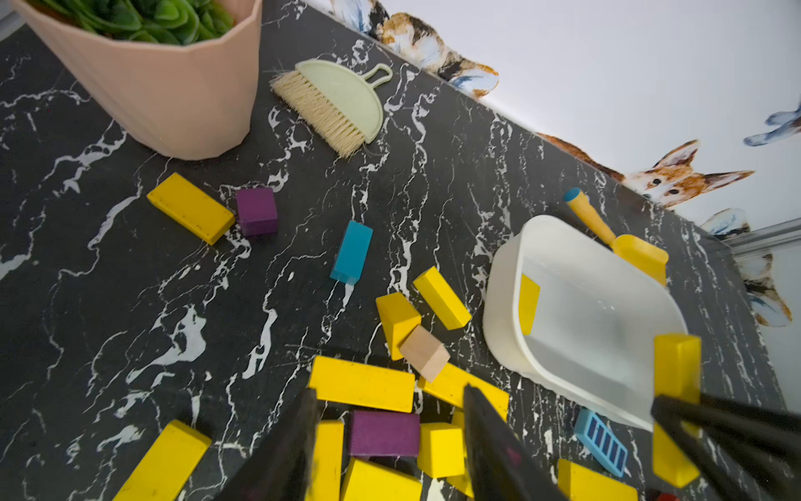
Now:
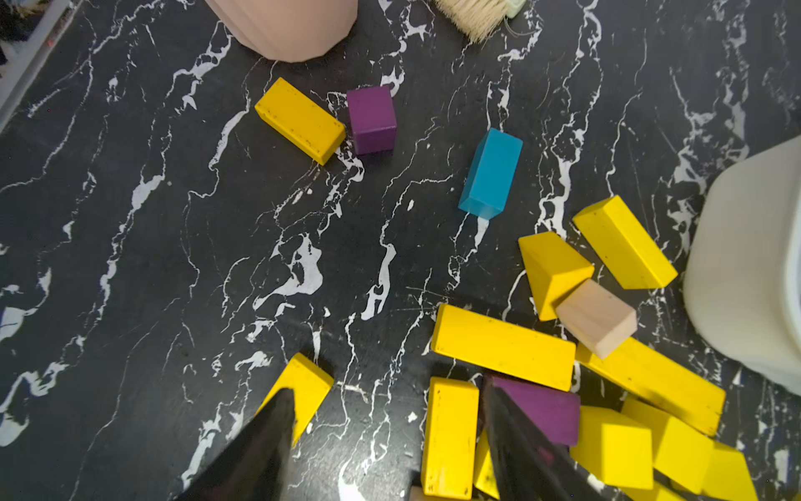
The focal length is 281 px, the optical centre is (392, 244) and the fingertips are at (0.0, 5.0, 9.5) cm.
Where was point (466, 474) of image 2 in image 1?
out of view
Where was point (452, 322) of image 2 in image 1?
[321, 370]
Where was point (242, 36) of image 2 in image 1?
[139, 136]
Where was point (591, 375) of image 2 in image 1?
[430, 398]
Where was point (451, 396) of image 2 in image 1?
[320, 434]
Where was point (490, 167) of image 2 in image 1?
[350, 247]
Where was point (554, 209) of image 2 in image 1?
[400, 275]
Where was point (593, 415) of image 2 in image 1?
[428, 427]
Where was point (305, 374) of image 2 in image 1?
[181, 439]
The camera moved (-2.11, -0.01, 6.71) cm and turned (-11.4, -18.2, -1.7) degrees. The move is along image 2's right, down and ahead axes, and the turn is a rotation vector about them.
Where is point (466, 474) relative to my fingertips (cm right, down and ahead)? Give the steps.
Match in image 1: out of view, so can't triangulate
Depth: about 16.9 cm
Right of the camera: about 4.5 cm
Down from the camera: about 13.0 cm
Offset = (right, down, depth) - fingertips = (4.5, 13.0, 16.9) - (0.0, 5.0, 9.5) = (4.5, 8.0, 7.4) cm
Would closing now pinch that exact spot? no
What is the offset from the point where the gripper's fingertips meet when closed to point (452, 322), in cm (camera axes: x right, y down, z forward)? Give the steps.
Match in image 1: (321, 370)
Lens distortion: small
Corrected for the turn = (321, 370) rotated by (11.4, 18.2, 1.7) degrees = (411, 304)
Disparity in x = 411 - 452 = -41 px
Pixels from centre = 411 - 392 = 19 px
Depth = (focal length * move right - pixels from centre * move ahead) / disparity = (281 * (-2.11) - 19 * 6.71) / (-41) = (-592.91 - 127.49) / (-41) = -720.4 / (-41) = 17.6 cm
Right of the camera: about 3.8 cm
Down from the camera: about 4.6 cm
Offset = (right, down, depth) - fingertips = (3.8, 4.6, 17.6) - (0.0, 5.0, 9.5) = (3.8, -0.4, 8.1) cm
Would closing now pinch that exact spot? no
